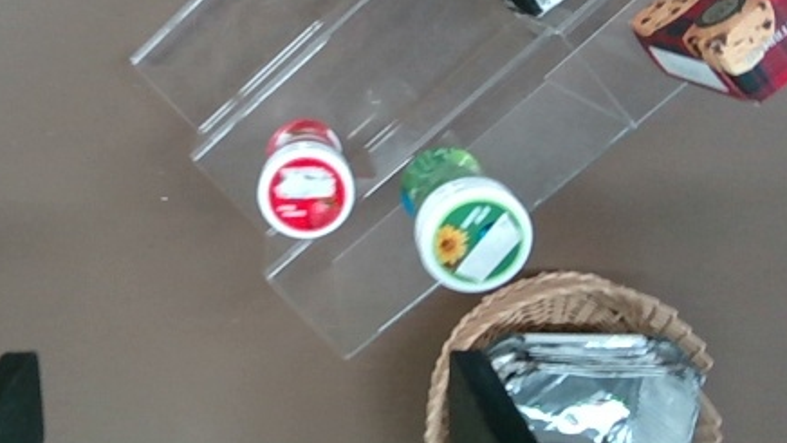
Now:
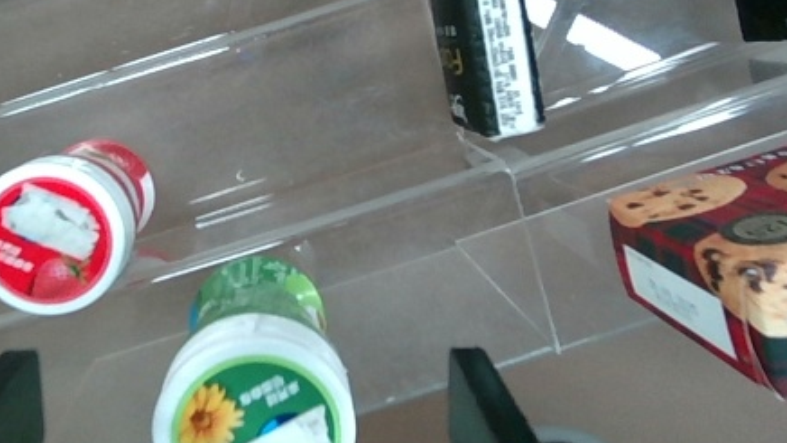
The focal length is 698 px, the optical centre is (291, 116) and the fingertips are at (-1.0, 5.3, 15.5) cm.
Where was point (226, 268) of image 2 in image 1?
[411, 166]
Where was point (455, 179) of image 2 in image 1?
[527, 51]
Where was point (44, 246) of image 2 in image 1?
[307, 198]
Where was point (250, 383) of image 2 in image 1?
[463, 216]
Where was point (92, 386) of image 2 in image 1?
[357, 264]
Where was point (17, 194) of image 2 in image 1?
[279, 177]
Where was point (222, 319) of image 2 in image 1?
[430, 193]
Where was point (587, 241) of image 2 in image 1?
[628, 49]
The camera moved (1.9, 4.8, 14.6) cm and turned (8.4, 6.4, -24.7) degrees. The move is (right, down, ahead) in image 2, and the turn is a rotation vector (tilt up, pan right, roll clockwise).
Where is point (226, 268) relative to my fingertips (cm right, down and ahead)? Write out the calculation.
Match in image 1: (411, 166)
Lens distortion: small
With the camera's turn undone = (411, 166) rotated by (-8.4, -6.4, 24.7) degrees = (282, 297)
Shift in x = 282 - 226 = 56 px
Pixels from centre = 282 - 291 = -9 px
Depth = (focal length * move right - pixels from centre * move ahead) / shift = (698 * 1.9 - (-9) * 14.6) / 56 = (1326.2 - (-131.4)) / 56 = 1457.6 / 56 = 26.0 cm
Right of the camera = (x - centre x) * depth / focal length = (226 - 291) * 26.0 / 698 = -2.4 cm
Down from the camera = (y - centre y) * depth / focal length = (268 - 116) * 26.0 / 698 = 5.7 cm
From the fingertips = (right, down, depth) - fingertips = (-2.4, 5.7, 26.0) - (-1.0, 5.3, 15.5) = (-1.4, 0.4, 10.5) cm
If I closed now, would that point be between the fingertips? no
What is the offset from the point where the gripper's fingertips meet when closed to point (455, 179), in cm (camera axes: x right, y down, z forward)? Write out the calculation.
Match in image 1: (527, 51)
Lens distortion: small
With the camera's turn undone = (527, 51) rotated by (-8.4, -6.4, 24.7) degrees = (430, 237)
Shift in y = 237 - 179 = 58 px
Pixels from centre = 237 - 116 = 121 px
Depth = (focal length * move down - pixels from centre * move ahead) / shift = (698 * 4.8 - 121 * 14.6) / 58 = (3350.4 - 1766.6) / 58 = 1583.8 / 58 = 27.3 cm
Right of the camera = (x - centre x) * depth / focal length = (455 - 291) * 27.3 / 698 = 6.4 cm
Down from the camera = (y - centre y) * depth / focal length = (179 - 116) * 27.3 / 698 = 2.5 cm
From the fingertips = (right, down, depth) - fingertips = (6.4, 2.5, 27.3) - (-1.0, 5.3, 15.5) = (7.4, -2.8, 11.8) cm
If I closed now, would that point be between the fingertips? no
